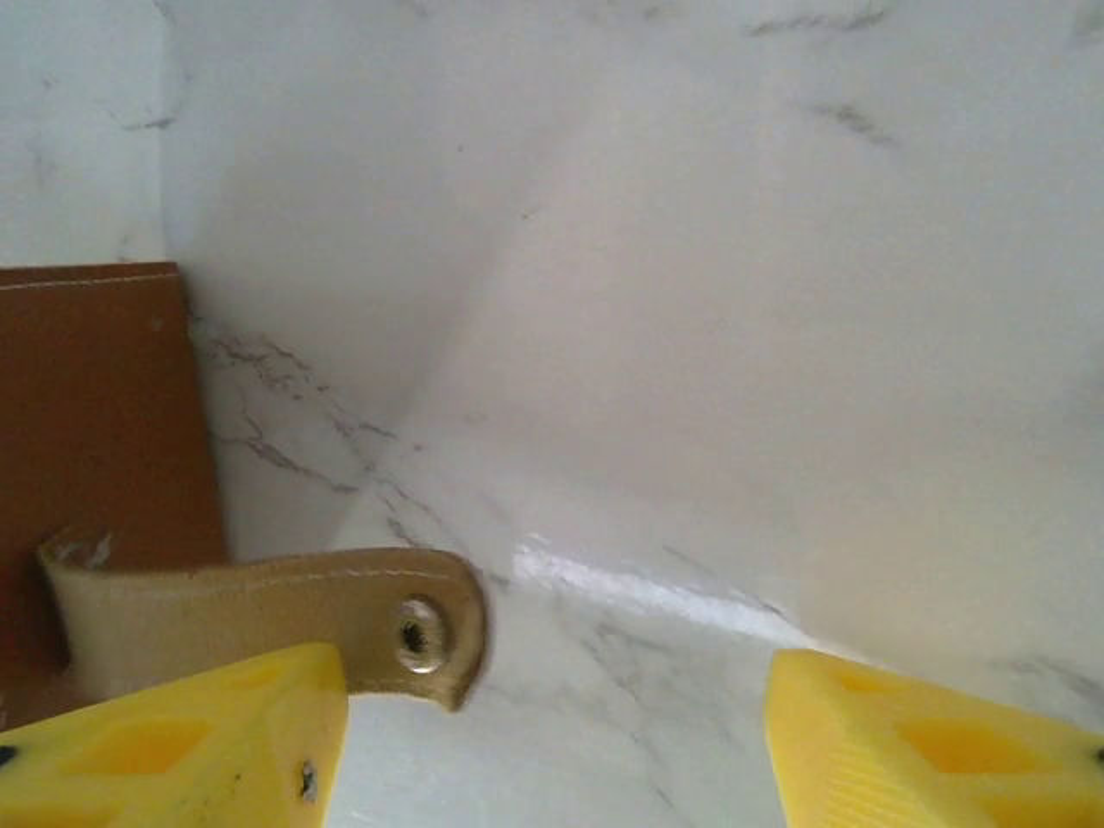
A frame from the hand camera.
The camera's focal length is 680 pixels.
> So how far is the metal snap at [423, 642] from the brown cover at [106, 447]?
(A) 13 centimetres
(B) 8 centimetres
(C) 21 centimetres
(B) 8 centimetres
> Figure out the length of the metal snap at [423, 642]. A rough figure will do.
1 centimetre
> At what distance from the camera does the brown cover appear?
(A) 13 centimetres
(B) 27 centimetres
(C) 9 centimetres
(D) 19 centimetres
(A) 13 centimetres
